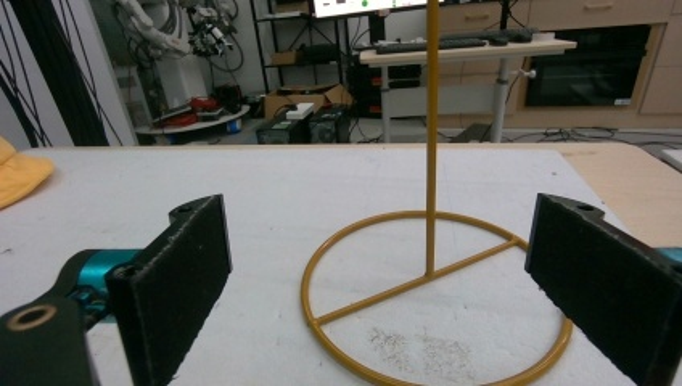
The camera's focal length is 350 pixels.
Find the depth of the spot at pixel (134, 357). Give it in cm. around 6.2 centimeters
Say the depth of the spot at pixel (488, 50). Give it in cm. around 133.4 centimeters
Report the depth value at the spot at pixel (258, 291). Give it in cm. around 24.4 centimeters
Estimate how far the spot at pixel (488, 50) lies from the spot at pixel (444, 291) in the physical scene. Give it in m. around 1.356 meters
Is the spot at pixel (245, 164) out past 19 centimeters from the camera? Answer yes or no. yes
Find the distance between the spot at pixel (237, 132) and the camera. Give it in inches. around 117.4 inches
